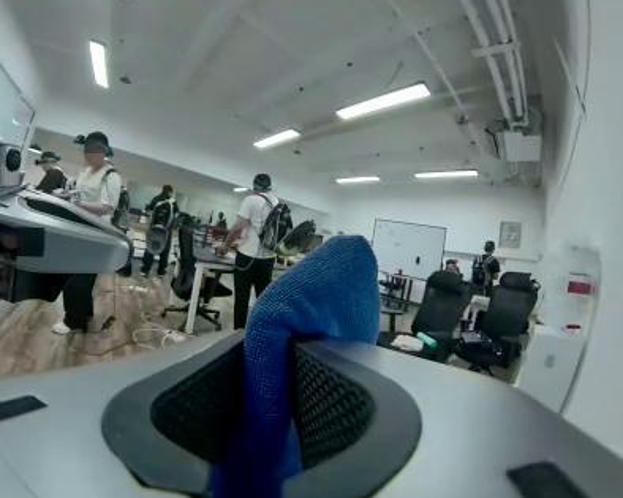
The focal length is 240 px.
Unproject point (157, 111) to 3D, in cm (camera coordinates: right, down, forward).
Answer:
(-306.8, -270.6, 366.1)

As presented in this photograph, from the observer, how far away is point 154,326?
1.973 metres

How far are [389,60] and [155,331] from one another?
4.080 metres

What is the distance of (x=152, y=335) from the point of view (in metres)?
1.804

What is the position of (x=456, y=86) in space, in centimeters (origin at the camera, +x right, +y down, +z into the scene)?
(206.2, -210.3, 259.6)

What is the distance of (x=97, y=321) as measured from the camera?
164.0 cm

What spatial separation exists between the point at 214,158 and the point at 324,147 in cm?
252.6

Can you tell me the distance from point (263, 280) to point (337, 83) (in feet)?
10.033

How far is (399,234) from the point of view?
4.015 m

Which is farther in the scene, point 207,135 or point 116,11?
point 207,135

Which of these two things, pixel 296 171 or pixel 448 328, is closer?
pixel 448 328

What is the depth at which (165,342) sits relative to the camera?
1.784 meters

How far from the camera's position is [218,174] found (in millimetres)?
4768

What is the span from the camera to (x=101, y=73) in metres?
1.922

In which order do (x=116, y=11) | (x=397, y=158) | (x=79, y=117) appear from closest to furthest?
(x=116, y=11) < (x=79, y=117) < (x=397, y=158)

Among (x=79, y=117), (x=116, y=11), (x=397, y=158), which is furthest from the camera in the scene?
(x=397, y=158)

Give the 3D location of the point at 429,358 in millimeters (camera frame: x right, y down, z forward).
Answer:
(890, 832, 1716)

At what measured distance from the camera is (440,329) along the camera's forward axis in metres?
1.911

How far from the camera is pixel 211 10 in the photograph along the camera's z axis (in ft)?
6.209

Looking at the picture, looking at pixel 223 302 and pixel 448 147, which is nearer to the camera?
pixel 223 302

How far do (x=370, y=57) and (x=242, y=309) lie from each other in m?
3.409

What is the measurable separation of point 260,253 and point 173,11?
334.3cm

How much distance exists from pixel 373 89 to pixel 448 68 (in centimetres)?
112.6
